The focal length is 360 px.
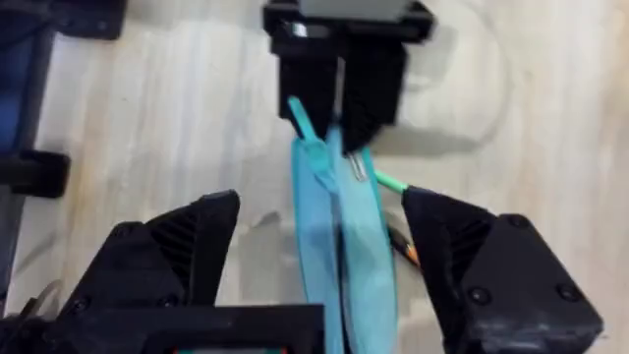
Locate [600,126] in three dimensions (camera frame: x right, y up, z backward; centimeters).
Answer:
(28.8, 4.6, -36.6)

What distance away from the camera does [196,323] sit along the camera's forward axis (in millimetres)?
96

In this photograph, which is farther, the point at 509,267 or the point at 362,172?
the point at 362,172

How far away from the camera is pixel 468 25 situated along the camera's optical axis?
376mm

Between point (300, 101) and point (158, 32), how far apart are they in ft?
0.748

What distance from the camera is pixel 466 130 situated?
1.210 ft

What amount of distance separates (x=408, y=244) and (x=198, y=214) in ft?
0.822

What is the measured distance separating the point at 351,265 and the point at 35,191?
1.079 ft

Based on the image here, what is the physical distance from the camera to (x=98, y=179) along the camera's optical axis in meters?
0.375

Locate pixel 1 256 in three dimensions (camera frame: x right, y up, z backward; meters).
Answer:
(-0.323, -0.086, -0.365)

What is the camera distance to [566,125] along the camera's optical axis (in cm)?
36.7

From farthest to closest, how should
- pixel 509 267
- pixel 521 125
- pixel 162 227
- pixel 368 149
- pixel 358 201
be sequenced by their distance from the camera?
pixel 521 125
pixel 368 149
pixel 358 201
pixel 162 227
pixel 509 267

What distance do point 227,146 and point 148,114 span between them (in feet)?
0.297

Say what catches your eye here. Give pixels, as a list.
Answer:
- bag (338, 236)

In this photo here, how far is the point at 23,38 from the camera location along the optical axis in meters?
0.369

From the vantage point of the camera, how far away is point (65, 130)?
379 millimetres

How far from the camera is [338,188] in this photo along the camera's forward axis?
284mm

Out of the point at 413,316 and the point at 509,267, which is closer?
the point at 509,267
